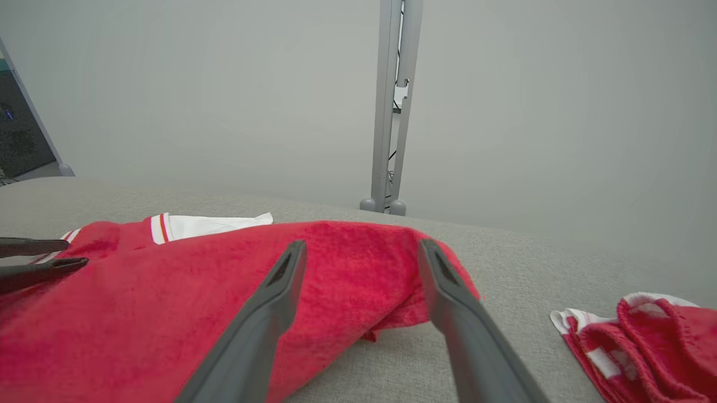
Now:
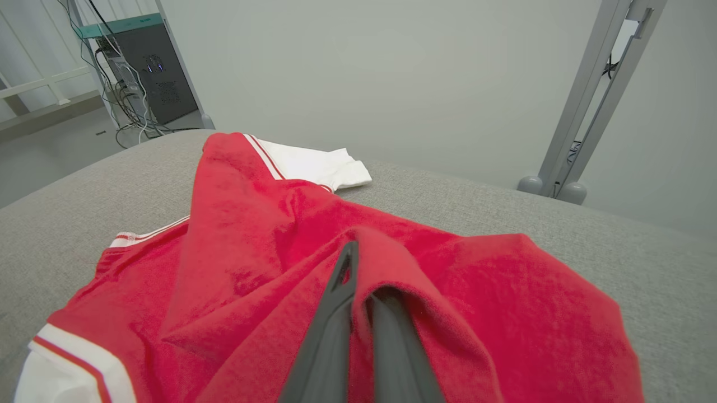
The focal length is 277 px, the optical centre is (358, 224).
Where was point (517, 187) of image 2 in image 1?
[360, 207]
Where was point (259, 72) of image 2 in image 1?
[120, 121]
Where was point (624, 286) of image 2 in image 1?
hidden
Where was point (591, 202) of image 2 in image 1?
[413, 213]
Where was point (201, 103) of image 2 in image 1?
[58, 154]
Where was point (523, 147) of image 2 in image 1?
[355, 176]
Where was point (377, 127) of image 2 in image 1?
[241, 167]
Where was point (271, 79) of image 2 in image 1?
[134, 128]
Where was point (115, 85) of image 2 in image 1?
out of view
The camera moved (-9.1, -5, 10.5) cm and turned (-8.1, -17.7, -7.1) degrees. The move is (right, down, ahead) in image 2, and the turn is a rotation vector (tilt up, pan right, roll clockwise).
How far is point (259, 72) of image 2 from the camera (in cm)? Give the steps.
Same point in image 1: (120, 121)
Lens distortion: too large to triangulate
Depth ≈ 70.0 cm
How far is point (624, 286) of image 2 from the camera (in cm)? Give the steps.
Same point in image 1: hidden, so can't triangulate
Depth ≈ 17.6 cm
